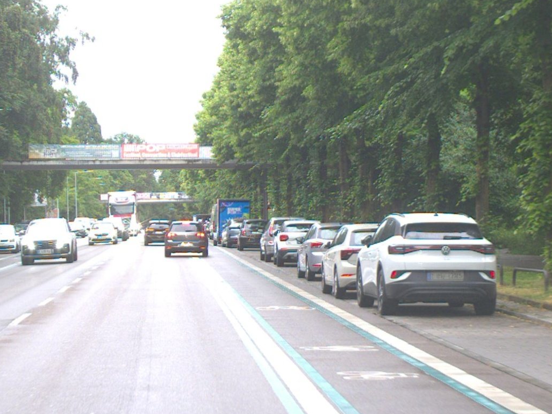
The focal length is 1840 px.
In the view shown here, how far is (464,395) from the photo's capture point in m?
15.9

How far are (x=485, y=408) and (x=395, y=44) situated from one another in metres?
34.8

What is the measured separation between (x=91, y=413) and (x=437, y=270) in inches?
589

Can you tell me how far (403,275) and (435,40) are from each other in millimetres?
12809

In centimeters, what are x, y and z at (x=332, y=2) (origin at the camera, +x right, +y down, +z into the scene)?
(150, -539, 4925)

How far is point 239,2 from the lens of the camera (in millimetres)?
67697

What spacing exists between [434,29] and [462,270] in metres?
12.5

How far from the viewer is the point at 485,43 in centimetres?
3454

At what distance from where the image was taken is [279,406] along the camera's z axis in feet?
48.7

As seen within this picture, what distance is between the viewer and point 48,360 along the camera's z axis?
65.5 feet

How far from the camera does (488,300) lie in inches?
1148

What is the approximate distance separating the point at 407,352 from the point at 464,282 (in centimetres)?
792

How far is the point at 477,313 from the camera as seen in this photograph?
29998 millimetres

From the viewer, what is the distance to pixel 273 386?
16.7m

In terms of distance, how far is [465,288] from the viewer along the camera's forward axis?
28578mm

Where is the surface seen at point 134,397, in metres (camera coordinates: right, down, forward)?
(-1.21, 1.62, 15.78)

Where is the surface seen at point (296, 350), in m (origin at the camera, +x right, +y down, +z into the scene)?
(0.24, 1.64, 21.18)
